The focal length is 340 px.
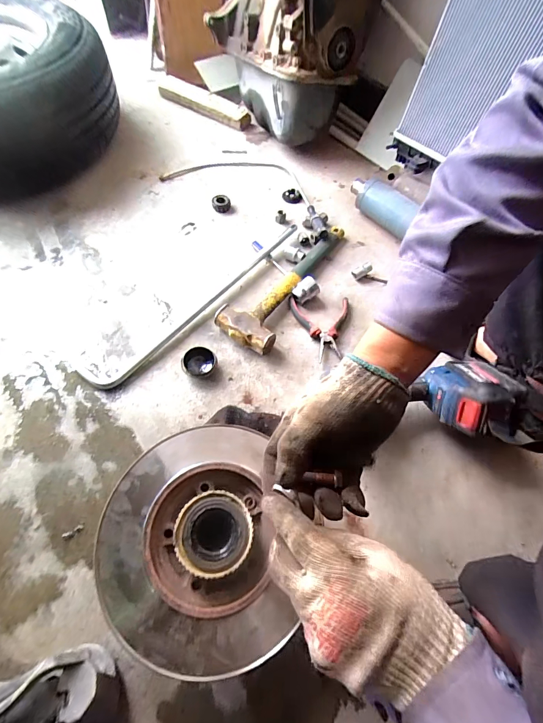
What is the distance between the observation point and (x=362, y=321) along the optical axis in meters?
0.652

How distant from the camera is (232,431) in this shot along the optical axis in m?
0.446

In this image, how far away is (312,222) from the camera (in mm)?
739

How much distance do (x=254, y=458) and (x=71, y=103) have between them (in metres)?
0.843

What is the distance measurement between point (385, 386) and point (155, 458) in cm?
29.0

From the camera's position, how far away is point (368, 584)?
0.224 metres

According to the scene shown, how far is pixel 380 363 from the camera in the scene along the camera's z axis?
0.292 meters

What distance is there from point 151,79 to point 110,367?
1.027 metres

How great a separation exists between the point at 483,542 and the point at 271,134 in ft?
3.232

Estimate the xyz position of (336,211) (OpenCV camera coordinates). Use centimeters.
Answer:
(14.9, -34.6, 79.0)

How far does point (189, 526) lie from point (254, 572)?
0.304ft

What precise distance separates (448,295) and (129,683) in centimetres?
52.6

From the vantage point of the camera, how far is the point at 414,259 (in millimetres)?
282

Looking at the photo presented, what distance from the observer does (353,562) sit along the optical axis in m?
0.236

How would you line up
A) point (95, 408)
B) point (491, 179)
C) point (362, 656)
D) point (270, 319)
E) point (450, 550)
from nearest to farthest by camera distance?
point (362, 656), point (491, 179), point (450, 550), point (95, 408), point (270, 319)

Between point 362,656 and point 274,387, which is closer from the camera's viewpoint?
point 362,656

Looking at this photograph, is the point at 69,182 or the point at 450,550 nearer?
the point at 450,550

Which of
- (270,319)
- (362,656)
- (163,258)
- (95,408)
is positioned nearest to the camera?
(362,656)

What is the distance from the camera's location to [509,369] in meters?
0.530

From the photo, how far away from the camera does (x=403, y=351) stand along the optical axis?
285 mm

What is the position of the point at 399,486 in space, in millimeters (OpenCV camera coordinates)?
(191, 187, 510)

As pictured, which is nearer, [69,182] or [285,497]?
[285,497]

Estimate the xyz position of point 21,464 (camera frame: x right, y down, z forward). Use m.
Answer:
(-0.360, 0.148, 0.492)
